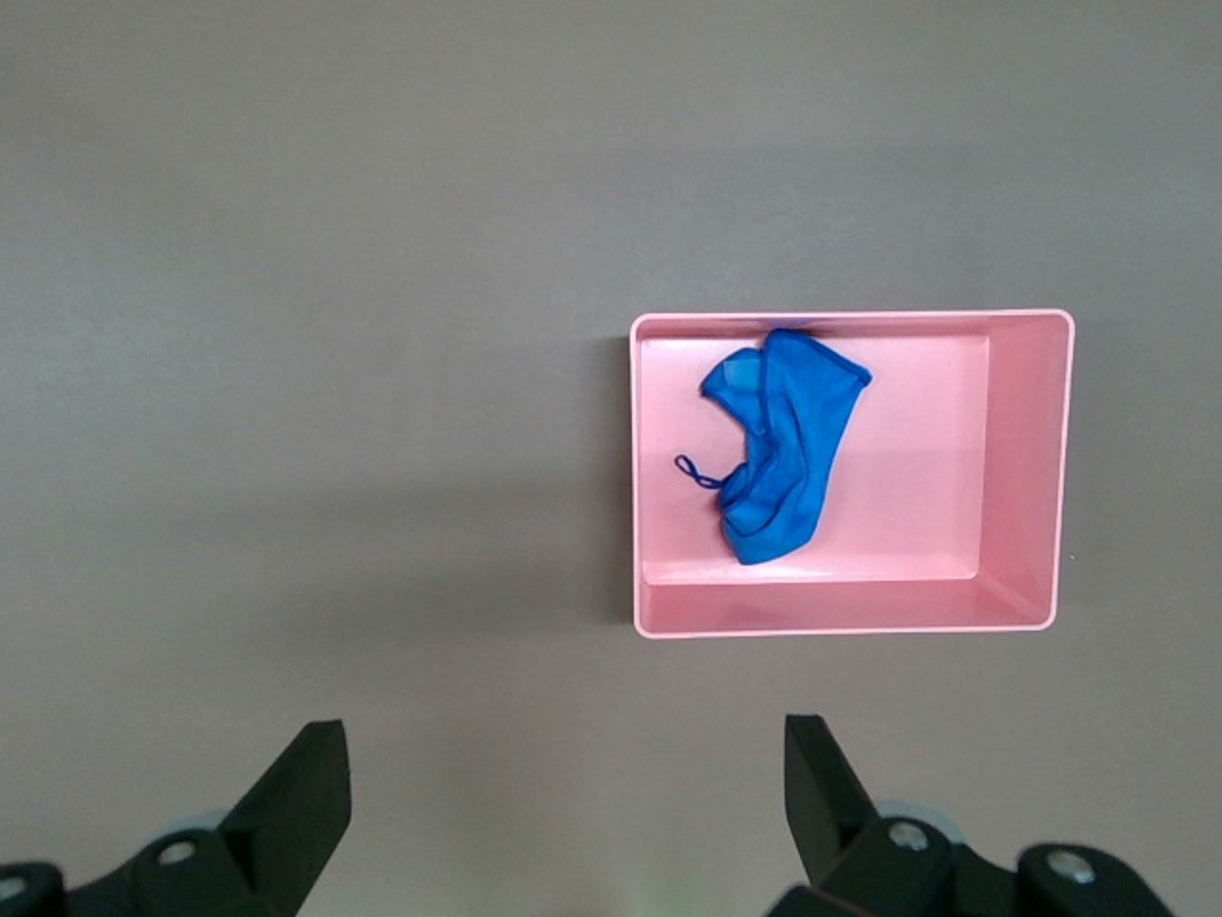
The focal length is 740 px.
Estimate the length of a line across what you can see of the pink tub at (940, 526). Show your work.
True span ≈ 33.1 cm
Edge pixels: (634, 476), (1062, 470)
Span in pixels = √((1062 − 634)² + (476 − 470)²) = 428 px
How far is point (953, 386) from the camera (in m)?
0.630
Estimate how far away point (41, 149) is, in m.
0.606
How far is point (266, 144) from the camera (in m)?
0.605
